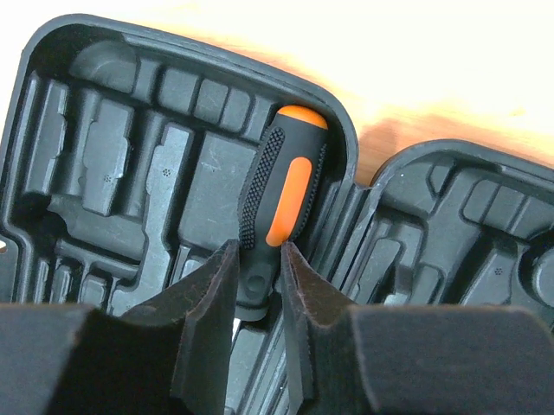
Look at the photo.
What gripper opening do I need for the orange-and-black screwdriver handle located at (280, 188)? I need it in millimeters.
Approx. 29 millimeters
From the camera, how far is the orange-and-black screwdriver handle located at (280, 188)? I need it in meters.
Approx. 0.134 meters
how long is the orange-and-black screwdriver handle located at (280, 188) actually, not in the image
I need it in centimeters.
Approx. 9.4 centimeters
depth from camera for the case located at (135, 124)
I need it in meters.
Approx. 0.149 meters
